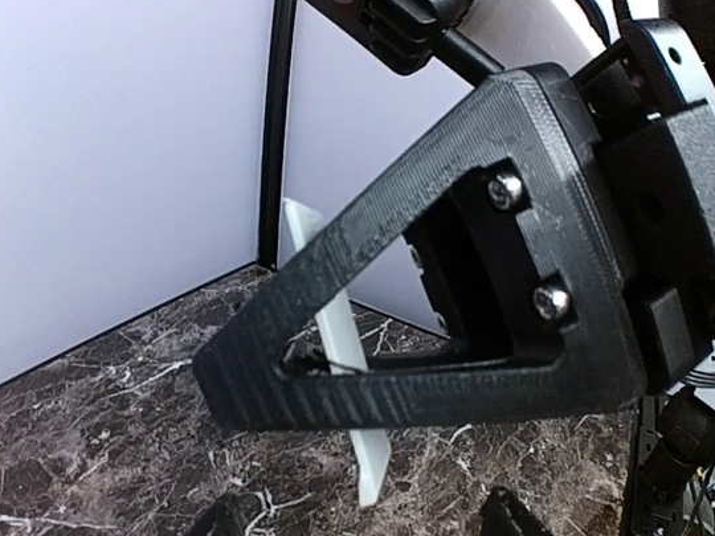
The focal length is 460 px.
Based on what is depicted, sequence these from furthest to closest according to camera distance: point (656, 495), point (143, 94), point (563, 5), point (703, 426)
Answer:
1. point (143, 94)
2. point (656, 495)
3. point (703, 426)
4. point (563, 5)

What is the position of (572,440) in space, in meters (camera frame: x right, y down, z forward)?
(0.273, 0.217, 0.505)

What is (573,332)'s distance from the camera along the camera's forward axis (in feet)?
0.23

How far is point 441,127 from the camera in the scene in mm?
75

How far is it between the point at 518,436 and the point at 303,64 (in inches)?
27.52

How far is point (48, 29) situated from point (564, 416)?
61.9cm

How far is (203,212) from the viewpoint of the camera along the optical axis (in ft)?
2.47

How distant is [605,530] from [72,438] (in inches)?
23.18

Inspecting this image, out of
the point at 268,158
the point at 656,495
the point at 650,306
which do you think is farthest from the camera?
the point at 268,158

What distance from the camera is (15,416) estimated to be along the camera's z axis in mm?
417

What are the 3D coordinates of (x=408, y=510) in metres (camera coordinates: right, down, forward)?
(0.051, 0.239, 0.404)

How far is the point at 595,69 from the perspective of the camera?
76mm

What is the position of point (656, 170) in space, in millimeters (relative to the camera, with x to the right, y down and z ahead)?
(48, -16, 61)

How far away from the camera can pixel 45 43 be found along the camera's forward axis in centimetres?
41.5

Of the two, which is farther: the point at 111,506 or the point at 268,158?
the point at 268,158

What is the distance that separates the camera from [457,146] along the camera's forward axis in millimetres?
74

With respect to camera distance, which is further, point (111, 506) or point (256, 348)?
point (111, 506)

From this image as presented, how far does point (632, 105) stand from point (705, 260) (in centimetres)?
3.2

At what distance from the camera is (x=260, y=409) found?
0.07 m

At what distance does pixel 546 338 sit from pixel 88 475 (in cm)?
47.6

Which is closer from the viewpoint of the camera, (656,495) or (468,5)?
(468,5)

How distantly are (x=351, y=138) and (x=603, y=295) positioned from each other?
737 millimetres

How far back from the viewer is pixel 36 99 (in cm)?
43.3
